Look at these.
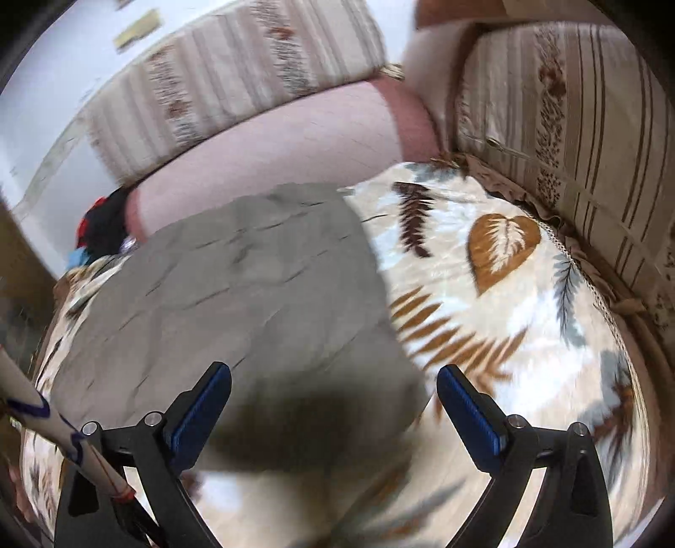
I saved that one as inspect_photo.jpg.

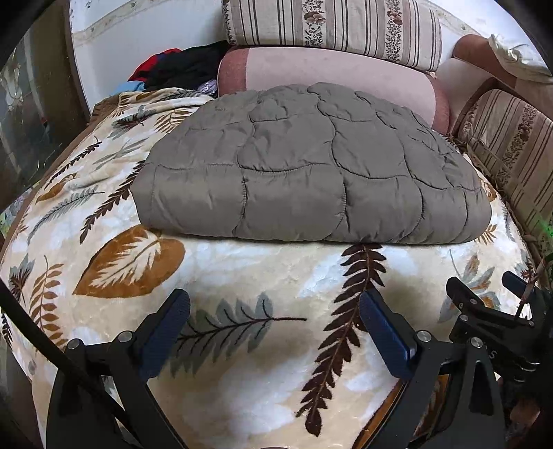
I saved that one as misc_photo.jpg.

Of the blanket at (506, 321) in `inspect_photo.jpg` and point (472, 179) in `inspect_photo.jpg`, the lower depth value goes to the blanket at (506, 321) in `inspect_photo.jpg`.
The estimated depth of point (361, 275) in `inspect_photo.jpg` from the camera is 19.6 cm.
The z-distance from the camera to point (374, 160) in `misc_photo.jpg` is 20.1 cm.
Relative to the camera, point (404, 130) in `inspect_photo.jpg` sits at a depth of 44.9 cm.
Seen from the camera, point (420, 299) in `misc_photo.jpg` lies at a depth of 20.1 cm.
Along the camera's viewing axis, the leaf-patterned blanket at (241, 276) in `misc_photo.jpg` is 22.1 cm out.
